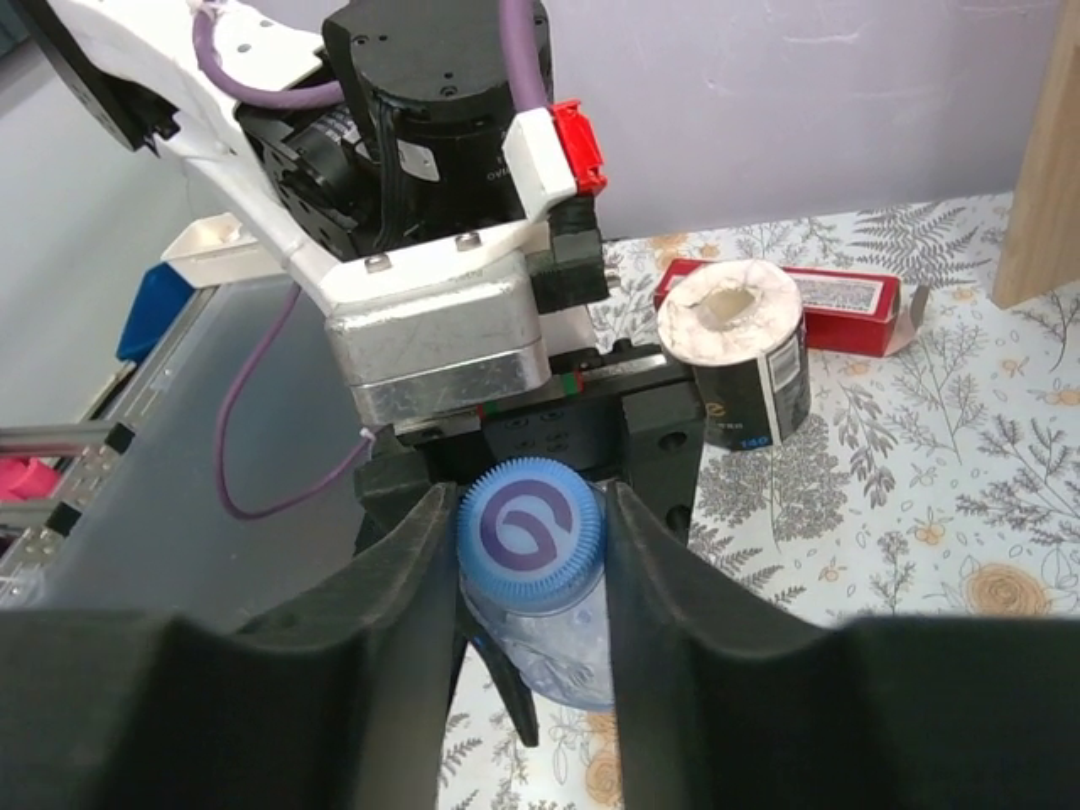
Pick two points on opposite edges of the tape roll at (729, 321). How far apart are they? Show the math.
Real size: about 13.7 cm
Edges: (724, 262), (743, 450)
Apparent size = sqrt((743 - 724)^2 + (450 - 262)^2) = 189 px
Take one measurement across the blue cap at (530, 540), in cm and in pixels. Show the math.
Real size: about 3.1 cm
Edges: (530, 458), (530, 611)
Apparent size = 611 - 458 = 153 px
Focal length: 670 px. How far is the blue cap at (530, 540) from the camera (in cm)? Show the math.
Depth = focal length * real size / apparent size = 670 * 3.1 / 153 = 13.6 cm
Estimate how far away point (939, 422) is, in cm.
46.1
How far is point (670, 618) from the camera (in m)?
0.075
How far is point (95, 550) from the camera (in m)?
0.678
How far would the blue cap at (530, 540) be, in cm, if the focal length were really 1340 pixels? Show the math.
Depth = focal length * real size / apparent size = 1340 * 3.1 / 153 = 27.2 cm
